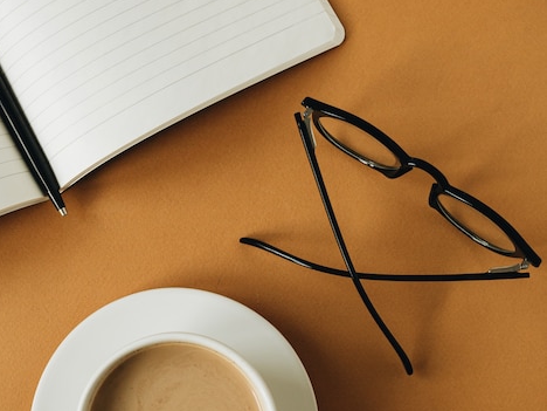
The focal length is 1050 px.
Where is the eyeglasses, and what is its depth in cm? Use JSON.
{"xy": [396, 168], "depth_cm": 52.5}
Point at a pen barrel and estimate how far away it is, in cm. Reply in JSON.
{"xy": [21, 131], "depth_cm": 53.9}
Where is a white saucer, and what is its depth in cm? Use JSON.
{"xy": [67, 401], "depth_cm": 53.2}
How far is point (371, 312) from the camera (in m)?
0.53
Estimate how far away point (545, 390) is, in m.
0.53
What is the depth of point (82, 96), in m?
0.53
